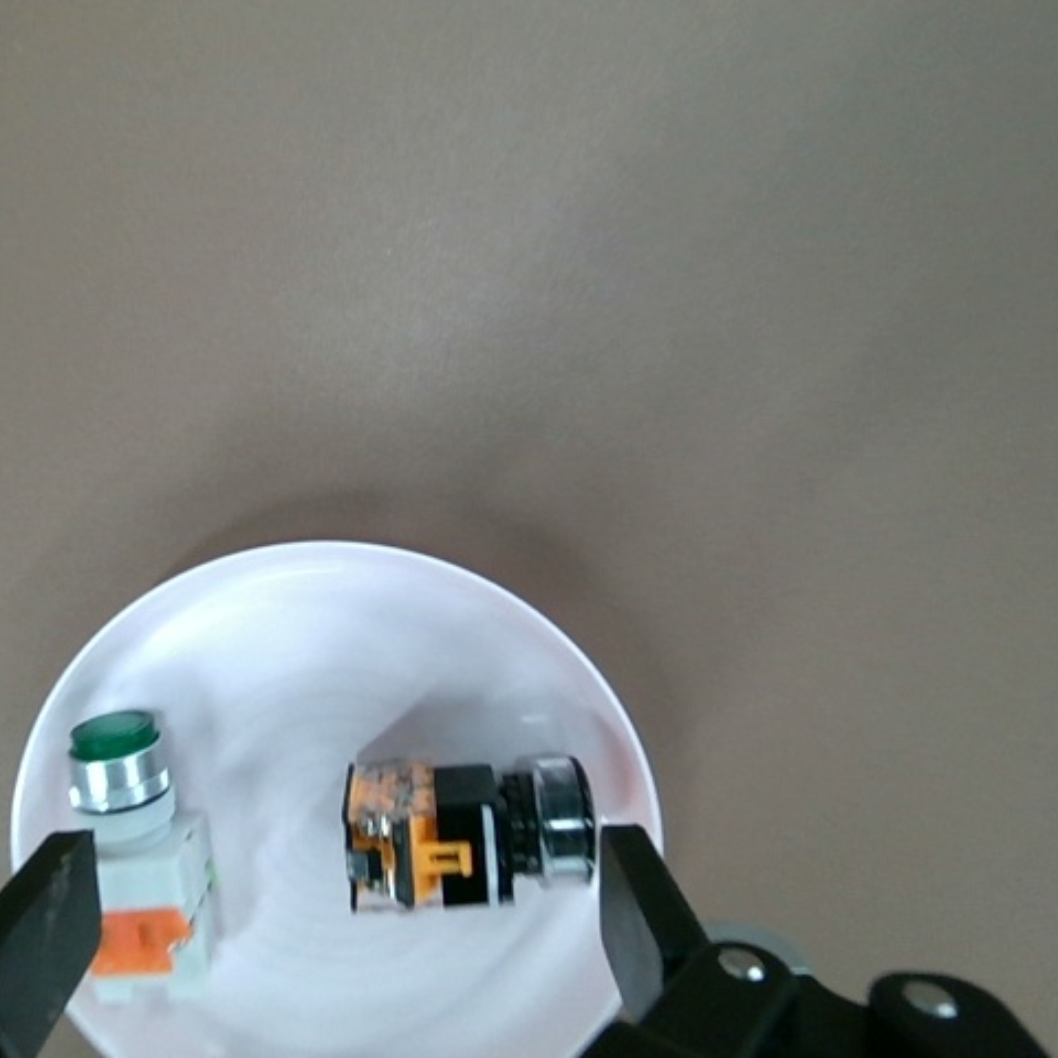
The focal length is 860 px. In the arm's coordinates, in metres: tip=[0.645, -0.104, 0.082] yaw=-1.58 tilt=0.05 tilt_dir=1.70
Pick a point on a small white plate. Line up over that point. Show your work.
Small white plate: at (289, 662)
Spot straight below the gripper: (379, 696)
Offset right in the picture: about -0.026 m
Offset up in the picture: about 0.011 m
Picture right, in the arm's axes = (cos(yaw), sin(yaw)) = (cos(-1.58), sin(-1.58)) = (-0.009, -1.000)
Picture up, in the arm's axes = (-sin(yaw), cos(yaw)) = (1.000, -0.009)
Move = offset right * picture right + offset up * picture up = -0.026 * (-0.009, -1.000) + 0.011 * (1.000, -0.009) = (0.011, 0.026) m
Goal = tip + move = (0.645, -0.104) + (0.011, 0.026) = (0.656, -0.078) m
Length of the move = sqrt(0.011^2 + 0.026^2) = 0.028 m
Lined up before moving (within 0.02 m)? 0.028 >= 0.02, so no
